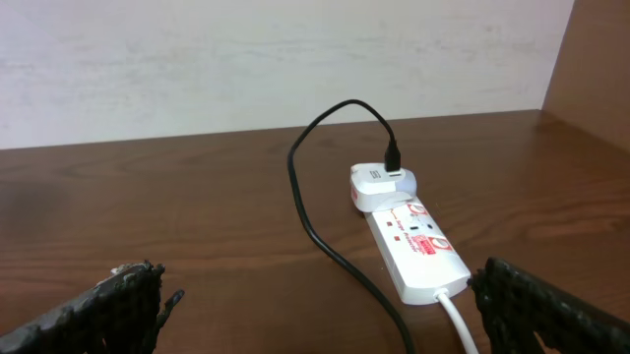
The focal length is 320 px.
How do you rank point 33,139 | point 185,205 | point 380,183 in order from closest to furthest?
point 380,183, point 185,205, point 33,139

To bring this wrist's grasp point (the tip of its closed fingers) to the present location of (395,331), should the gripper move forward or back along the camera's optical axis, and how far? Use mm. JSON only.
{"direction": "forward", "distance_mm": 163}

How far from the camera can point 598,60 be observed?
20.97 inches

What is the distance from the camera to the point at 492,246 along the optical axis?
337 mm

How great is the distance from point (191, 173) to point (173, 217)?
10.8 cm

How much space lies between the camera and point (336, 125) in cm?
62.2

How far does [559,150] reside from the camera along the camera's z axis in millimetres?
510

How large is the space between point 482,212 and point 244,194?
30.4 centimetres

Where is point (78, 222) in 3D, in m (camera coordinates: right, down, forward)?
(-0.294, 0.060, 0.398)

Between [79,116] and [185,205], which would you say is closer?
[185,205]

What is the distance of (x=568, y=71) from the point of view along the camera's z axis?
59.4cm

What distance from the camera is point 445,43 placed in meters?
0.578

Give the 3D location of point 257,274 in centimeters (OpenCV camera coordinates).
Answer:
(-5.4, 9.8, 31.4)

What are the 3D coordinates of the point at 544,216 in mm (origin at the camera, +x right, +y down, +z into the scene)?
(276, 49, 376)

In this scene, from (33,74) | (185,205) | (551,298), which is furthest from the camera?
(33,74)

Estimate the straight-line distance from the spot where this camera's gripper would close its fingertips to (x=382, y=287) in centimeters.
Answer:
22.2

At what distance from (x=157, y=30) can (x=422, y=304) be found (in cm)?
54.5

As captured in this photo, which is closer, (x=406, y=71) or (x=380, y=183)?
(x=380, y=183)

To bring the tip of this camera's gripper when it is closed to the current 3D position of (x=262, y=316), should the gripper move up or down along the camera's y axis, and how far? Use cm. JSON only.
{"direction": "down", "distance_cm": 8.7}

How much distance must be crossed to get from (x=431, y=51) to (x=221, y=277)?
52.4cm

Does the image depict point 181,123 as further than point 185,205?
Yes

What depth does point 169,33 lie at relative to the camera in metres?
0.519

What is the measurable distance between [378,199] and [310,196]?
0.108 m

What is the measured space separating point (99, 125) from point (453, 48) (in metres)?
0.664

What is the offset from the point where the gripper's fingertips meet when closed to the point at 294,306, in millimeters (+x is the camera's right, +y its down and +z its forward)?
(-15, 81, 187)

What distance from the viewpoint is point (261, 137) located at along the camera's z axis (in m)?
0.593

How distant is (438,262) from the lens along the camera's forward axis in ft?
0.943
